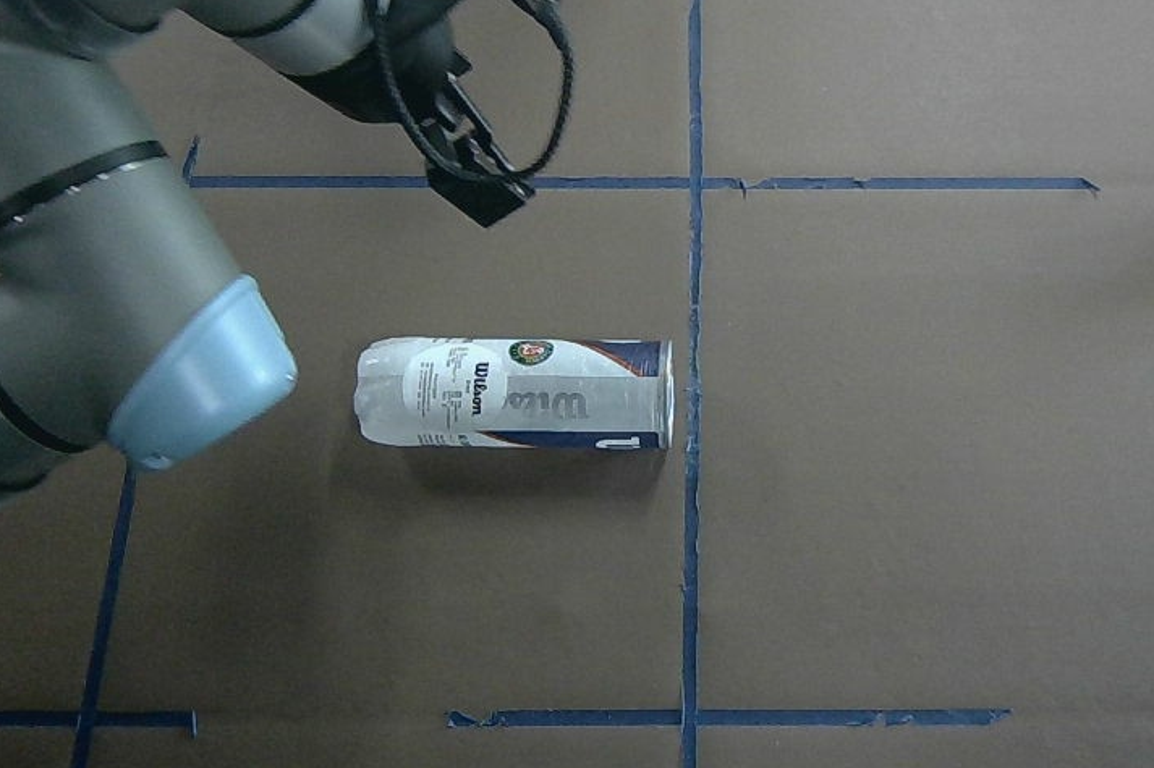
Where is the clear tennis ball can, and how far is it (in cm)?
(411, 390), 76.2 cm
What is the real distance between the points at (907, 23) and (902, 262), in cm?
21.9
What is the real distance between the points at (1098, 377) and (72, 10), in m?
0.69
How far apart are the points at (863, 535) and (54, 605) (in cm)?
56.1
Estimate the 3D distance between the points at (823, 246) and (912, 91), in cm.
15.9
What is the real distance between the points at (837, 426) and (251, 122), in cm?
52.6
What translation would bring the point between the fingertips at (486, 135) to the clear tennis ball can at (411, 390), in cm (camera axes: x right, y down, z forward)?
-6.8, 15.8, 8.9
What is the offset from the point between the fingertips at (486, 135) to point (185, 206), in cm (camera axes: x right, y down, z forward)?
-7.0, 6.5, -23.0
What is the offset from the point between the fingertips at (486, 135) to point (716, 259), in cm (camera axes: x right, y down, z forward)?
13.6, 6.4, 20.2
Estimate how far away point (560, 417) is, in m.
0.78
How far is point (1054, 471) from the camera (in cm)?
81.8
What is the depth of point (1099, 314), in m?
0.86
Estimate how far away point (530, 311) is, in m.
0.86
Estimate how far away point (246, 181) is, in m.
0.89
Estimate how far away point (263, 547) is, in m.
0.79
